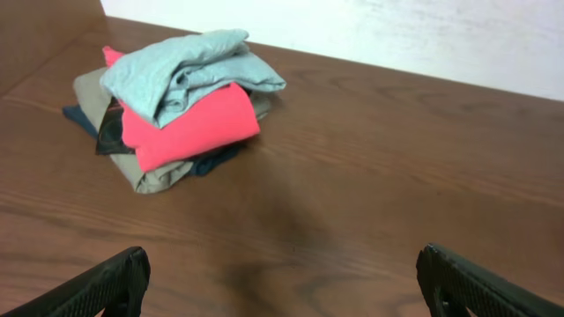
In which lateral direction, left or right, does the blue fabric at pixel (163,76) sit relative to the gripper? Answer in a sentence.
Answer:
The blue fabric at pixel (163,76) lies to the gripper's left.
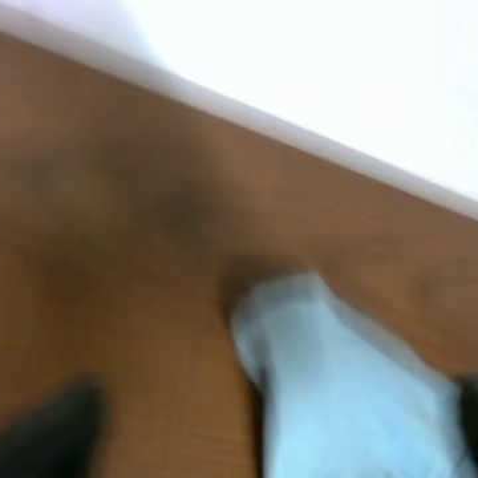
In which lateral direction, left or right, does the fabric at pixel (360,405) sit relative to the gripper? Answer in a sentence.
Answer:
The fabric at pixel (360,405) lies to the gripper's right.
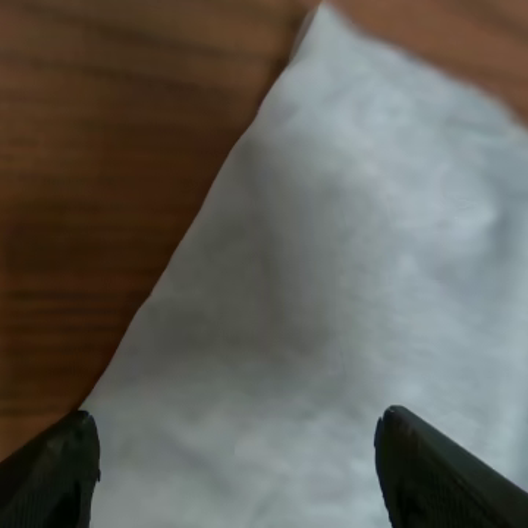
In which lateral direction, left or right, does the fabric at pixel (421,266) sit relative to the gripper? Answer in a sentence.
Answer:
The fabric at pixel (421,266) lies to the gripper's right.
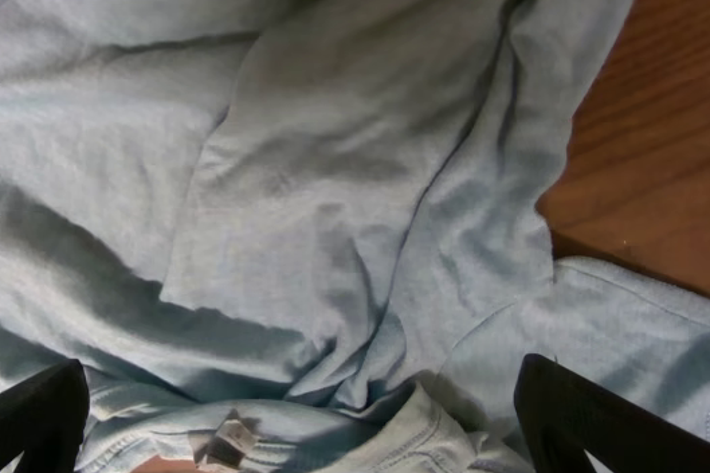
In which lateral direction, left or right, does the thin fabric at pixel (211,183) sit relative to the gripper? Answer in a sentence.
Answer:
The thin fabric at pixel (211,183) lies to the gripper's left.
